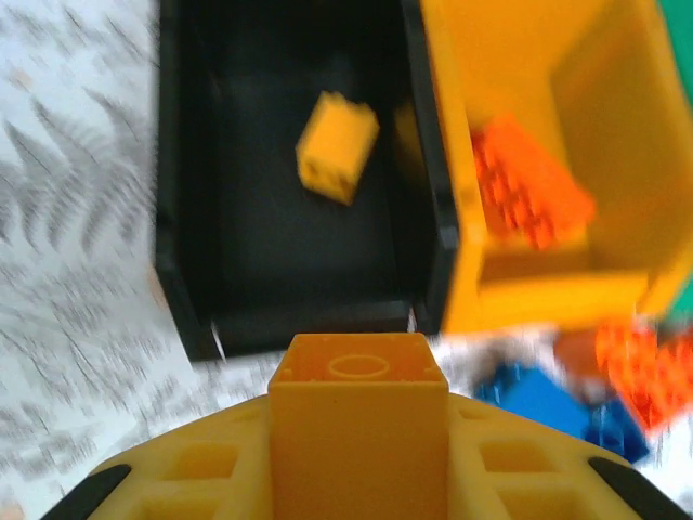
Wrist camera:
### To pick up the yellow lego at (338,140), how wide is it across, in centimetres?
3.6 centimetres

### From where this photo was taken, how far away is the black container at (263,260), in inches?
9.3 inches

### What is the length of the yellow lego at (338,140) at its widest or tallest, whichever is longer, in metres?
0.052 metres

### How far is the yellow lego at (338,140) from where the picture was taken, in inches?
8.8 inches

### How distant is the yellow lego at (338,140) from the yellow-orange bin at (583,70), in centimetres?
15.8 centimetres

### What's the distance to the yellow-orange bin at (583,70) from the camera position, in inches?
9.9 inches

